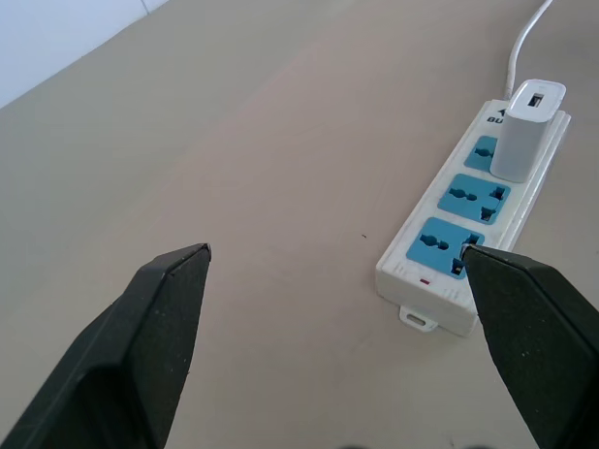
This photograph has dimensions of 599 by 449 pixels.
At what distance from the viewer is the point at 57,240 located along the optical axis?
1.140 feet

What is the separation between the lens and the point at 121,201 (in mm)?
363

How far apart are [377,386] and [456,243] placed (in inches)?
3.59

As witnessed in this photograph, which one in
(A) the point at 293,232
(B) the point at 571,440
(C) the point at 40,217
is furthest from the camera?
(C) the point at 40,217

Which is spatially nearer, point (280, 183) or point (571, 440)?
point (571, 440)

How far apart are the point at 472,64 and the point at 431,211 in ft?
0.730

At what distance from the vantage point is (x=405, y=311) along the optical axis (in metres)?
0.230

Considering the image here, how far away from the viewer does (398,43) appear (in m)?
0.432

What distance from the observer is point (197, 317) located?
0.093 metres

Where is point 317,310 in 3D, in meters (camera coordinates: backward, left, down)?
(-0.244, -0.012, 0.055)

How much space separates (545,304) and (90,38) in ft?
2.590

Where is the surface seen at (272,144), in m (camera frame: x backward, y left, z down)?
(-0.365, 0.025, -0.076)

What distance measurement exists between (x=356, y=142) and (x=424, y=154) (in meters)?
0.061

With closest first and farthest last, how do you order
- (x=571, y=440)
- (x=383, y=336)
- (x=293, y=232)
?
(x=571, y=440), (x=383, y=336), (x=293, y=232)

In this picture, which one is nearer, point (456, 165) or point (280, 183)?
point (456, 165)

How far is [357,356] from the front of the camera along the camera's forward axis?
0.726 feet

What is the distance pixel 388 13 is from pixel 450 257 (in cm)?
39.6

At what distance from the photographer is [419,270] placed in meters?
0.213

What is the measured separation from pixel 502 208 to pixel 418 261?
0.062 metres

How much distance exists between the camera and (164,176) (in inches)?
14.60

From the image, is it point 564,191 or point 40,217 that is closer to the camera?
point 564,191

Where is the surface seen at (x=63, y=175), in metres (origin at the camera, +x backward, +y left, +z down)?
(-0.415, 0.258, -0.054)

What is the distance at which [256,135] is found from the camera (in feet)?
1.244
